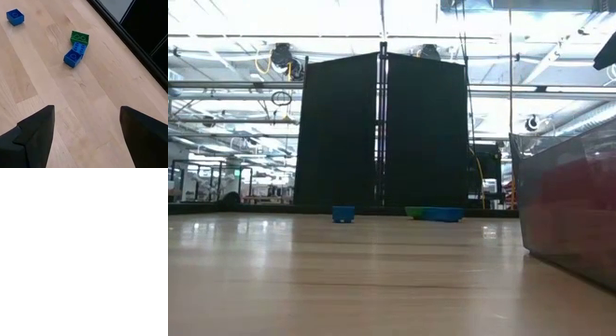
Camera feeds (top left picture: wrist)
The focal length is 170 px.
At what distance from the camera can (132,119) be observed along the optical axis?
9.1cm

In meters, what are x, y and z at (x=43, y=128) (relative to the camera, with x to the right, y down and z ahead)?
(-0.018, 0.020, 0.076)

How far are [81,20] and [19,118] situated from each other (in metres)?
0.343

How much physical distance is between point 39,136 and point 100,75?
0.356 metres

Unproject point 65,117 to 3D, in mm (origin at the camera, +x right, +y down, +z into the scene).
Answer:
(-37, 67, 337)

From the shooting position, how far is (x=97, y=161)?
31.0cm

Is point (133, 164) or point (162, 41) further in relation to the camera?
point (162, 41)

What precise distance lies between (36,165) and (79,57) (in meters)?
0.347

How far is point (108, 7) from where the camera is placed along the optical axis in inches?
85.25

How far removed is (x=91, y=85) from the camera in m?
0.395

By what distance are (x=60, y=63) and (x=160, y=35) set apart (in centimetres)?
132.5

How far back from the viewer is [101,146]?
0.326 m

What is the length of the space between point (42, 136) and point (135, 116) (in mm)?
49

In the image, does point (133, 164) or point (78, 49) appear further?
point (78, 49)

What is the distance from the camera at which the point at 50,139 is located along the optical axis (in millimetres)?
90

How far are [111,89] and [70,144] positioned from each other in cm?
16.4

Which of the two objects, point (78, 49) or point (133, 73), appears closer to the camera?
point (78, 49)

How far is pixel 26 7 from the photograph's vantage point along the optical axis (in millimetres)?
474

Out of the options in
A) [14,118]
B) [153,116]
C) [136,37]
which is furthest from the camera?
[136,37]

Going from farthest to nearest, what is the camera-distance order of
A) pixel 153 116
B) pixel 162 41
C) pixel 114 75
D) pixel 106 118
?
1. pixel 162 41
2. pixel 114 75
3. pixel 153 116
4. pixel 106 118

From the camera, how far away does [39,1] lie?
503 mm

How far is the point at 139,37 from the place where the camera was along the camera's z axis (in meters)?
1.678

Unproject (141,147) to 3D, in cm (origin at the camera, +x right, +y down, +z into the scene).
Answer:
(2.8, 3.1, 8.4)
